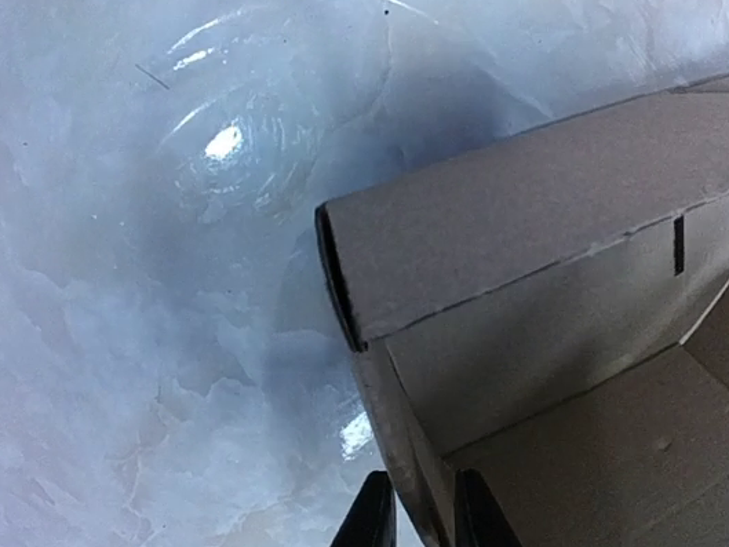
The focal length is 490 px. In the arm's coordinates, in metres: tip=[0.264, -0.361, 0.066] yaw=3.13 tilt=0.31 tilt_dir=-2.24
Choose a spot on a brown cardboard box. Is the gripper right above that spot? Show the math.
Brown cardboard box: pixel (503, 280)
Spot straight below the gripper: (423, 488)
Gap right in the picture ≈ 0.011 m
Gap up in the picture ≈ 0.048 m
Picture right, in the arm's axes = (cos(yaw), sin(yaw)) = (cos(3.13), sin(3.13)) = (-1.000, 0.012)
Picture up, in the arm's axes = (-sin(yaw), cos(yaw)) = (-0.012, -1.000)
Move = gap right * picture right + gap up * picture up = 0.011 * (-1.000, 0.012) + 0.048 * (-0.012, -1.000) = (-0.012, -0.048) m
Target = tip + move = (0.264, -0.361) + (-0.012, -0.048) = (0.252, -0.409) m
Distance to move = sqrt((-0.012)^2 + (-0.048)^2) = 0.049 m
Lined up (within 0.02 m)? 0.049 >= 0.02, so no
